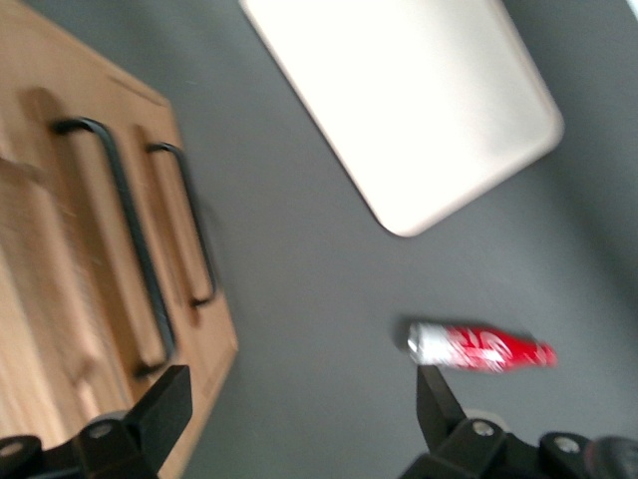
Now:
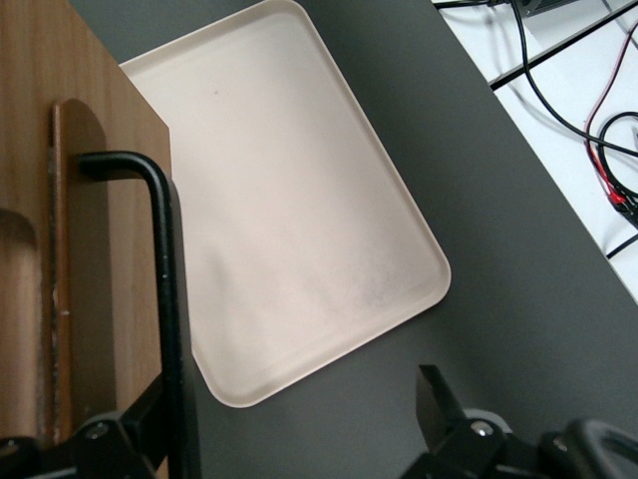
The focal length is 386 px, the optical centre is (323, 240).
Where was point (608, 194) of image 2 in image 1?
out of view
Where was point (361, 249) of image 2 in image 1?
[487, 109]
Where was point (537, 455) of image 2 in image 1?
on the gripper
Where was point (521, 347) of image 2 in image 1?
[614, 174]
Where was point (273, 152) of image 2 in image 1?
[409, 31]
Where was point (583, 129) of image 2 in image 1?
out of view
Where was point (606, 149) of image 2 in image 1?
out of view
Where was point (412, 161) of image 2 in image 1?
[528, 25]
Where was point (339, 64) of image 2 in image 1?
out of view
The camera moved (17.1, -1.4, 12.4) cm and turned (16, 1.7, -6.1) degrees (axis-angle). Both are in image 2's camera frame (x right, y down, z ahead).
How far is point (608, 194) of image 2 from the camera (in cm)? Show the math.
Match in image 1: out of view, so can't triangulate
Depth by eye ≈ 43.6 cm
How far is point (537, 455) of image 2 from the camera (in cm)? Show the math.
Match in image 1: it moves with the camera, so can't triangulate
Depth by eye ≈ 9.2 cm
